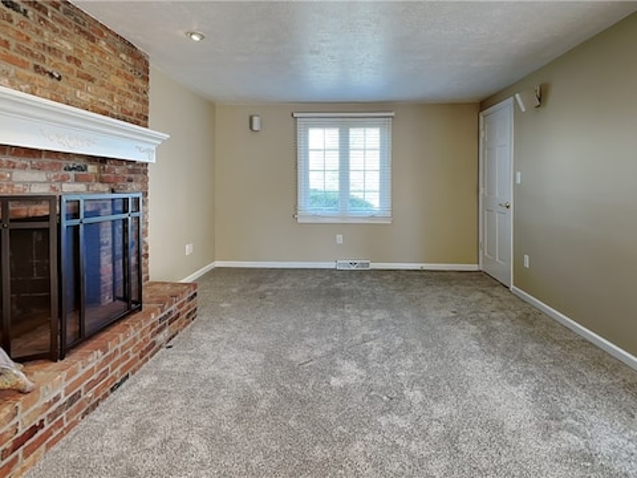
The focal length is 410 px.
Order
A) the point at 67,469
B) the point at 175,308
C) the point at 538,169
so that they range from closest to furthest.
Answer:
the point at 67,469 < the point at 175,308 < the point at 538,169

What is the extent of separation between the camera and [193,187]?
15.6ft

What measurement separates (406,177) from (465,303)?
2132 mm

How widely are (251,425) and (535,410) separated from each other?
1348mm

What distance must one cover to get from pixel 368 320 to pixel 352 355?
2.40 feet

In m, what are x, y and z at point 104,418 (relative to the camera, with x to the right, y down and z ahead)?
(-0.98, 0.82, 1.91)

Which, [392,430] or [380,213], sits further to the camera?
[380,213]

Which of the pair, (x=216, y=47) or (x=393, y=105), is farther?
(x=393, y=105)

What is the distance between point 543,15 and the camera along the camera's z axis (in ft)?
8.47

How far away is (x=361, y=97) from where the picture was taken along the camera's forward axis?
16.4 feet

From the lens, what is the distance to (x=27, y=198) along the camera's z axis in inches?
73.0

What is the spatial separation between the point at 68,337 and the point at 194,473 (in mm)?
976

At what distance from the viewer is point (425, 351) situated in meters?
2.73

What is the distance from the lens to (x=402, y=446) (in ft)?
5.62

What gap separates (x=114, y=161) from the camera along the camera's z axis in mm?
2873

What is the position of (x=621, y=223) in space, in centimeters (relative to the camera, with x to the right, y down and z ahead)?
(192, -10, 261)

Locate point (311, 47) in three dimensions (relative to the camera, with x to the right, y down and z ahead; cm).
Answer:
(-6, -147, 318)

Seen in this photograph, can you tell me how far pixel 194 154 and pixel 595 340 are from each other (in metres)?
4.20

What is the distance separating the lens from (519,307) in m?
3.73

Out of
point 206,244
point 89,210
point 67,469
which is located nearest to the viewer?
point 67,469

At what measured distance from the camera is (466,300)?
3946mm

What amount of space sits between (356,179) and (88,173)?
3491 millimetres

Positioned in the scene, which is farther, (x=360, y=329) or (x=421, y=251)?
(x=421, y=251)
